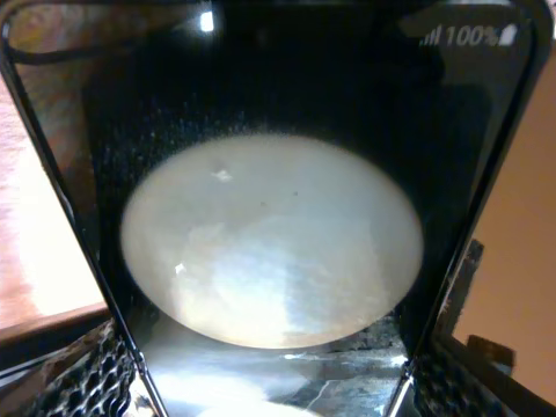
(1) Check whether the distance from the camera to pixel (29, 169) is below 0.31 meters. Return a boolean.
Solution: True
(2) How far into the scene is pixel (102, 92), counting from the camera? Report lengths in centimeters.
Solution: Approx. 5.8 centimeters
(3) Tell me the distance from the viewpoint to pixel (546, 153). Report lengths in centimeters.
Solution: Approx. 71.9 centimeters
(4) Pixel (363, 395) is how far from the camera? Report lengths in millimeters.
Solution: Approx. 102 millimeters
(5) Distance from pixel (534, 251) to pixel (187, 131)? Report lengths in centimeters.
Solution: Approx. 86.1 centimeters
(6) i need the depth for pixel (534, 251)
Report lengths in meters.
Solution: Approx. 0.738 meters
